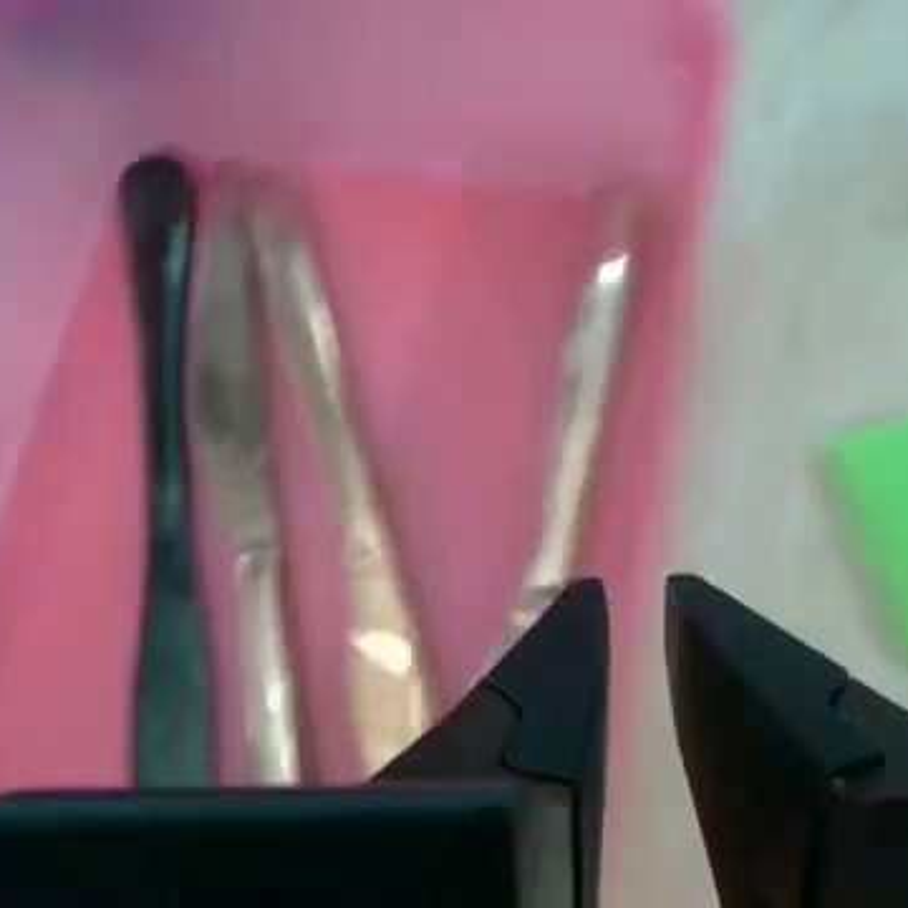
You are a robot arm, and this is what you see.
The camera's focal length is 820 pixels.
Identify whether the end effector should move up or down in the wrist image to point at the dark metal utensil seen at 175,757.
down
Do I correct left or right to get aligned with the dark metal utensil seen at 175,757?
left
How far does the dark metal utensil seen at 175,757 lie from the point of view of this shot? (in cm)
approx. 19.6 centimetres
